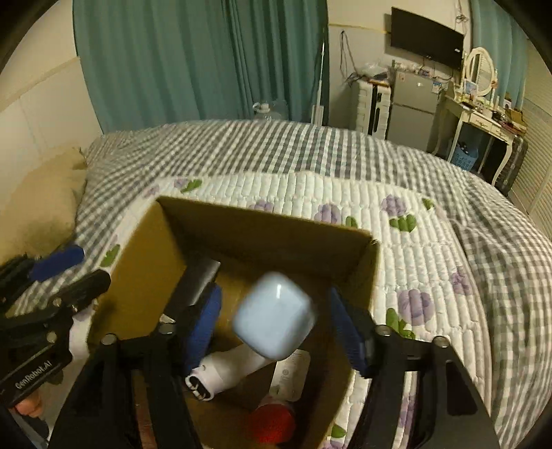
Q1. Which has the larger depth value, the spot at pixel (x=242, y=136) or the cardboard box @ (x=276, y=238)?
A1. The spot at pixel (x=242, y=136)

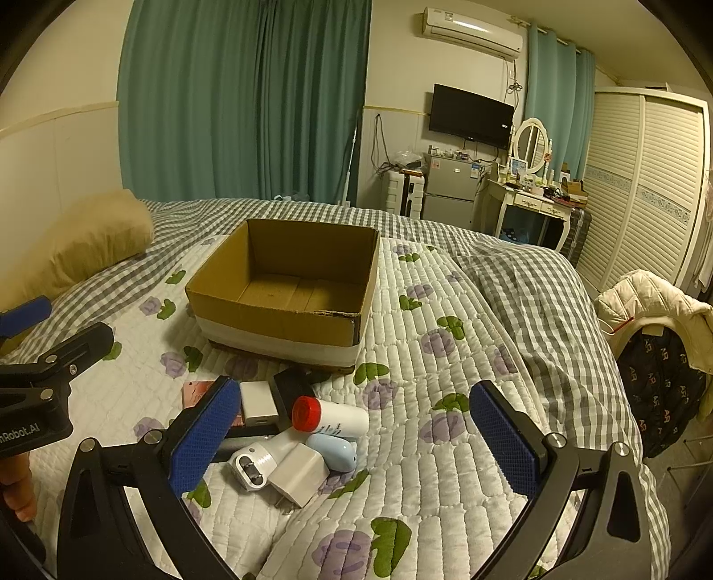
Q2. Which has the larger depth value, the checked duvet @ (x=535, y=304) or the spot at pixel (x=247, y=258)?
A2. The spot at pixel (x=247, y=258)

